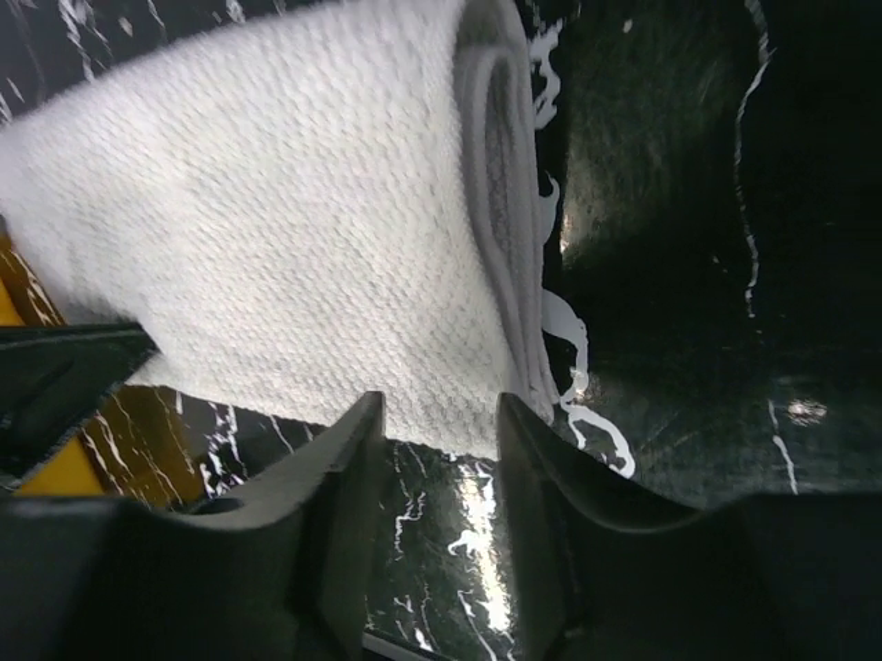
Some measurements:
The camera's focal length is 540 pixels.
Query: How far do I need to slide sideways to line up with the towel near (298,192)?
Result: Roughly 4.2 centimetres left.
Query: Estimate how much forward motion is left before the fingertips draw level with the towel near (298,192).
Result: Approximately 5.3 centimetres.
